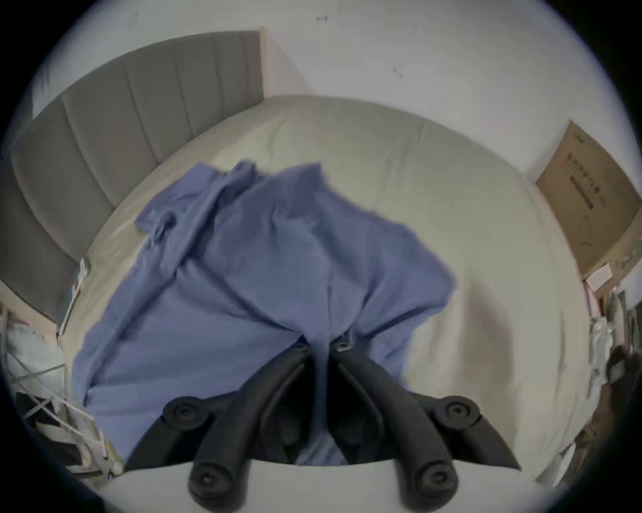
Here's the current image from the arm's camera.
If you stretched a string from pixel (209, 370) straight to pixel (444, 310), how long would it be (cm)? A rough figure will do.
24
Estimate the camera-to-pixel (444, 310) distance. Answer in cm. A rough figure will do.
18
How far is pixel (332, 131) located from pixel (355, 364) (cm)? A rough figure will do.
47
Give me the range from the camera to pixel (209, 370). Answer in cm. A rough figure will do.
13
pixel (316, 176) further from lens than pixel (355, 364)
yes
